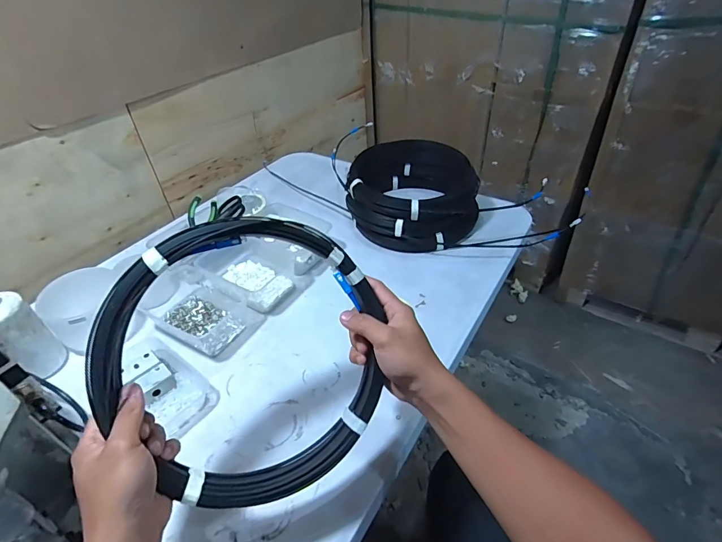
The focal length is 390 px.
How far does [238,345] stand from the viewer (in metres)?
0.670

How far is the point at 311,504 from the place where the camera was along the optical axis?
1.554ft

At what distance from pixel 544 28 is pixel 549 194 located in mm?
549

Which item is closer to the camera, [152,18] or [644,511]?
[152,18]

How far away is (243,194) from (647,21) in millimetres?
1178

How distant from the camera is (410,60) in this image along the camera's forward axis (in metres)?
1.462

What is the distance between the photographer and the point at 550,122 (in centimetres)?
131.3

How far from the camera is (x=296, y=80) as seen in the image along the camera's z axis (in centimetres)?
133.6

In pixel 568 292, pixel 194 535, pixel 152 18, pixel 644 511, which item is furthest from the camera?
pixel 568 292

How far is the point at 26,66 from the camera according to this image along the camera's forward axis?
730 mm

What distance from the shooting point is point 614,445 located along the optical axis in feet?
3.863

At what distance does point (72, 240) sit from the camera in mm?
903

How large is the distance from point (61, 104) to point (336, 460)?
0.887 metres

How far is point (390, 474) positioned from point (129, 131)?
945 millimetres

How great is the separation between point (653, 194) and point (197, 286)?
1.321 metres

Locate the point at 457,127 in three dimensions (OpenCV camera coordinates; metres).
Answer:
(0.370, -0.552, 1.510)

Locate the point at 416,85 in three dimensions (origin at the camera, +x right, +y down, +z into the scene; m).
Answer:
(0.213, -0.713, 1.508)

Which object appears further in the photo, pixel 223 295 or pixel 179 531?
pixel 223 295

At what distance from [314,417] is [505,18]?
128.2cm

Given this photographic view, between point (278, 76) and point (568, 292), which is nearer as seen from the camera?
point (278, 76)

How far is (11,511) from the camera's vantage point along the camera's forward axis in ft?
1.090

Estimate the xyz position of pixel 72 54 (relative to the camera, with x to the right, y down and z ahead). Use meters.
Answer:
(-0.580, -0.435, 0.789)

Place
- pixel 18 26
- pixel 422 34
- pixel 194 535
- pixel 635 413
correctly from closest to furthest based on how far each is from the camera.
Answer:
pixel 194 535 < pixel 18 26 < pixel 635 413 < pixel 422 34
